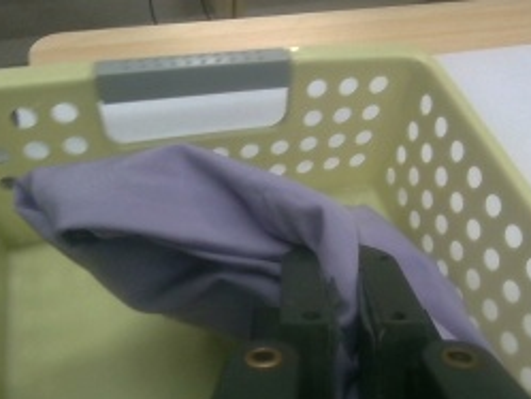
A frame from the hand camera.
Of the two, the lilac cloth near [182, 222] and the grey handle near [188, 75], the farther is the grey handle.
The actual length of the grey handle near [188, 75] is close to 0.076 m.
